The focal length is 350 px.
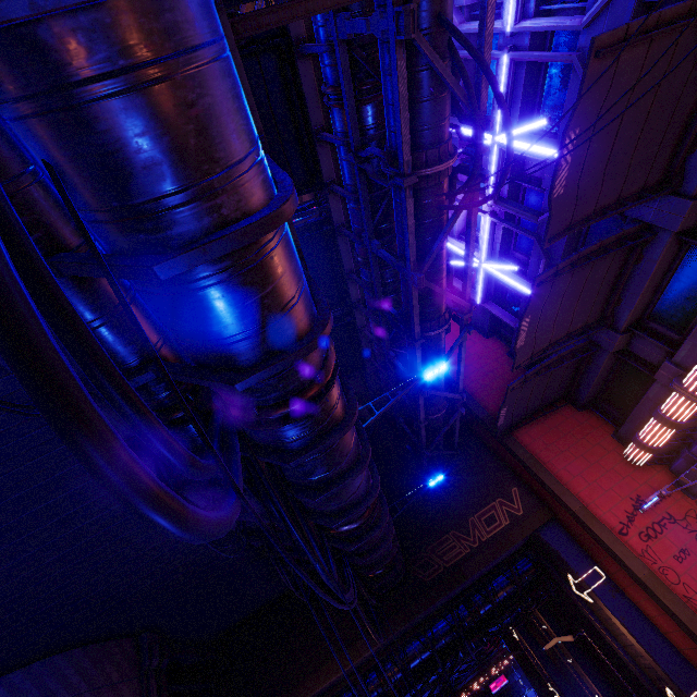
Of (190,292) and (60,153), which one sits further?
(190,292)

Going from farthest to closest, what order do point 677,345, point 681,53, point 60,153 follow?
point 677,345 > point 681,53 > point 60,153

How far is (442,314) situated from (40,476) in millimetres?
10253

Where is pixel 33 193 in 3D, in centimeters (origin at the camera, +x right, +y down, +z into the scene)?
(-271, -134, 300)

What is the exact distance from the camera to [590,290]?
11.5 m

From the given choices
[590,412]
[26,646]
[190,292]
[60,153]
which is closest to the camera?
[60,153]

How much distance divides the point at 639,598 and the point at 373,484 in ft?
41.4

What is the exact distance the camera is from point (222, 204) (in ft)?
9.26

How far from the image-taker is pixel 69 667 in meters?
8.97

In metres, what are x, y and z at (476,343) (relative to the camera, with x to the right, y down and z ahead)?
(7.39, -0.28, 20.12)

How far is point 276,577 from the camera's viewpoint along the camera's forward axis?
44.7 ft

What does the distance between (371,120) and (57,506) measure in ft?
36.2

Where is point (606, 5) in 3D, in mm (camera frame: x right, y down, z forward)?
(6380, -8484, 8633)

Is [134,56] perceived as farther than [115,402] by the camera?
No

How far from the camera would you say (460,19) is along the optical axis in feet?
40.5

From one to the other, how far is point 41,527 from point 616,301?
17005 millimetres

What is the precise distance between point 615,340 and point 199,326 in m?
14.7

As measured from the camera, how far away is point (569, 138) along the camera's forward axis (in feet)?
22.8

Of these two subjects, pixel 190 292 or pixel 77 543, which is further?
pixel 77 543

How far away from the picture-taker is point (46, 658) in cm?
890

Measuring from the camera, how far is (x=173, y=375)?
161 inches

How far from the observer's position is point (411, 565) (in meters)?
15.0

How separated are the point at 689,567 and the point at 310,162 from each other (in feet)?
60.3
